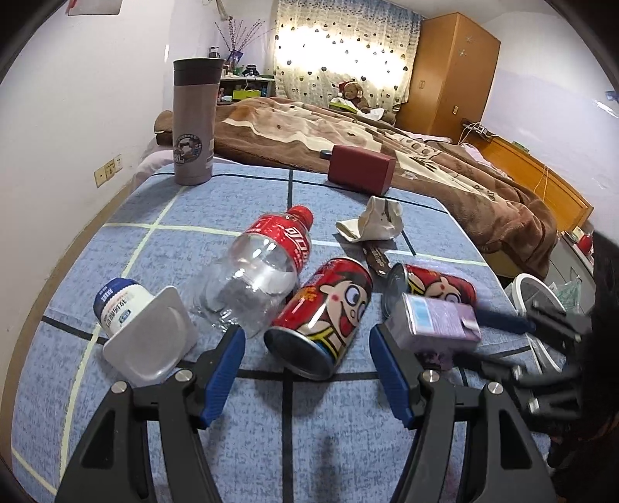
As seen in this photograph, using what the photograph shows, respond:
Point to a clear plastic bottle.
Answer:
[259, 270]

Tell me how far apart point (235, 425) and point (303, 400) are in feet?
0.16

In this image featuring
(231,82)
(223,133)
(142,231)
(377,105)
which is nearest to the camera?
(142,231)

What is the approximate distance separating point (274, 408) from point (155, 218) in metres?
0.26

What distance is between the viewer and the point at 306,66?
1.80 meters

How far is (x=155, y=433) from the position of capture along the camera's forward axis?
101 mm

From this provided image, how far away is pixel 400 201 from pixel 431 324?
12.55 inches

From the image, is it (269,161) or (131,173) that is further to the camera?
(131,173)

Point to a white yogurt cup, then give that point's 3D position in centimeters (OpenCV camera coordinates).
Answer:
(139, 329), at (-9.2, 3.4, 10.5)

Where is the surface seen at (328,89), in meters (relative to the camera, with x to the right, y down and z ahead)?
(0.243, -1.902, 2.016)

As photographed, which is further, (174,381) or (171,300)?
(171,300)

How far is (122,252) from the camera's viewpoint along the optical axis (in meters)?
0.20

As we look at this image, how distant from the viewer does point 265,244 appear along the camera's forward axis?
0.538ft

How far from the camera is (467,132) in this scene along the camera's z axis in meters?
1.49

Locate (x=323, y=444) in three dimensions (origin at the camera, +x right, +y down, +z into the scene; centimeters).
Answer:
(1.1, 11.3, 12.2)

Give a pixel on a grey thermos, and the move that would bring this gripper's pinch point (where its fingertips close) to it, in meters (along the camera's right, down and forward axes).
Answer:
(194,120), offset (-0.154, -0.238, 0.125)

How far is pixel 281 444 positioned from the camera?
0.12 meters

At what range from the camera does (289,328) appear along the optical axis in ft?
0.43

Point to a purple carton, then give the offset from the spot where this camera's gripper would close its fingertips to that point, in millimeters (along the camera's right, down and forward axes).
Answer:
(441, 321), offset (96, 3, 16)

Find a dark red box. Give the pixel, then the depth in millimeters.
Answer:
(362, 172), 359 millimeters

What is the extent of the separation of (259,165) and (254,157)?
0.02 m

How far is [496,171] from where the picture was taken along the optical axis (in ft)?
3.47
